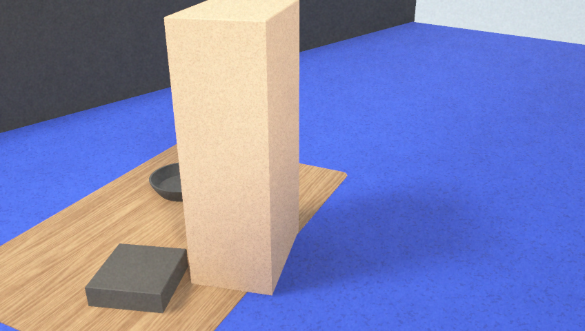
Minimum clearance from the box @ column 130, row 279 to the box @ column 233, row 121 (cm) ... 1.2
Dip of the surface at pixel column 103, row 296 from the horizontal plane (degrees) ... 90
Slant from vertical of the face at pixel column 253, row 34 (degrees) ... 0
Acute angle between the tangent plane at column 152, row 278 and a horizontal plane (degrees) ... 0
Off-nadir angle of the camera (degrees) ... 65
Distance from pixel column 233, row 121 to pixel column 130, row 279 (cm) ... 18.1
